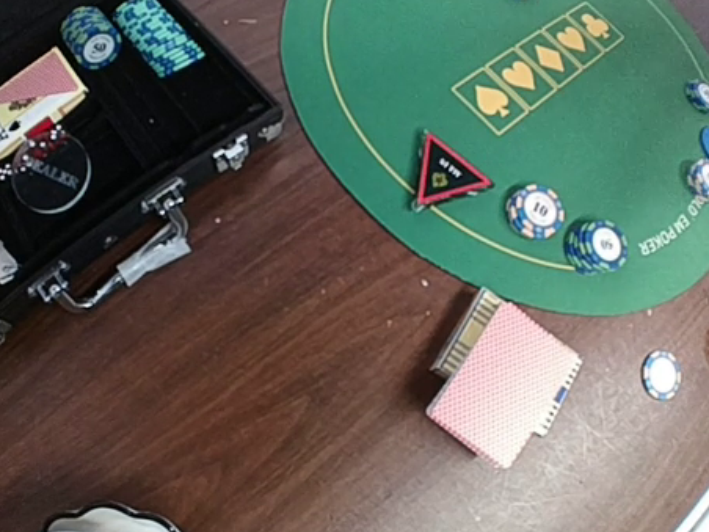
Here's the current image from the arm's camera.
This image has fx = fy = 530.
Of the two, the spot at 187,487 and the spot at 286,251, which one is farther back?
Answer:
The spot at 286,251.
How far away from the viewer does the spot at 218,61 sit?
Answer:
Approximately 0.368 m.
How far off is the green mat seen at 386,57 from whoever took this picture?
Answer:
Approximately 0.423 m.
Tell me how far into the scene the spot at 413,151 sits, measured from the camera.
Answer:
Approximately 0.398 m.
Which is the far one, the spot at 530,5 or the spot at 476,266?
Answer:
The spot at 530,5.
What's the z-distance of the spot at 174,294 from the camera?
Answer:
Approximately 0.348 m.
